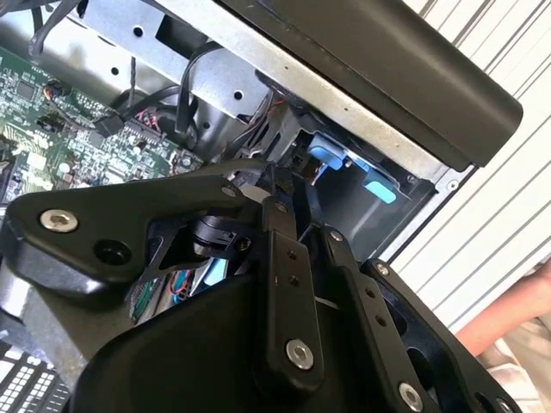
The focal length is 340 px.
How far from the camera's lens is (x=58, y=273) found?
6.2cm

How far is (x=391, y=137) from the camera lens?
0.141m

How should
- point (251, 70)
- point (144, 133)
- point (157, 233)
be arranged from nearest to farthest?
point (157, 233)
point (251, 70)
point (144, 133)

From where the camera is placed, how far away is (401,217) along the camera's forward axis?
0.561 feet

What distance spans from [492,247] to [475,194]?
76 mm

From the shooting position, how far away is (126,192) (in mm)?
85

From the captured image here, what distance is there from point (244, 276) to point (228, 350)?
24 mm

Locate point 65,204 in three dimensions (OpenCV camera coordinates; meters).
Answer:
(-0.045, 0.000, 0.072)

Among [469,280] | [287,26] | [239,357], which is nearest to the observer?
[239,357]

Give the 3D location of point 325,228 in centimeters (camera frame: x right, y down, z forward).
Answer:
(1.8, 0.8, 12.2)

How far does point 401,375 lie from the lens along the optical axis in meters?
0.068

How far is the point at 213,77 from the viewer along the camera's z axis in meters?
0.193

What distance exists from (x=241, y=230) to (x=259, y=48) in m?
0.066

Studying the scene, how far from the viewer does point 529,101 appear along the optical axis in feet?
1.001

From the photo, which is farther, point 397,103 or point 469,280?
point 469,280

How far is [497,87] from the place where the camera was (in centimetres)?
14.0

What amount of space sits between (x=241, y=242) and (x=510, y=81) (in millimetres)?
312

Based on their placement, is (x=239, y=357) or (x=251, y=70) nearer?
(x=239, y=357)

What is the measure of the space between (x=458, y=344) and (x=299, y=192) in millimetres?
78

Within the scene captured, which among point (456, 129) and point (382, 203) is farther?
point (382, 203)

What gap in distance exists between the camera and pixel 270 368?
61mm

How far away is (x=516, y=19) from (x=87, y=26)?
1.046 ft

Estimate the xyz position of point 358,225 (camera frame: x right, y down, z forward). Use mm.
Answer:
(52, 12, 209)
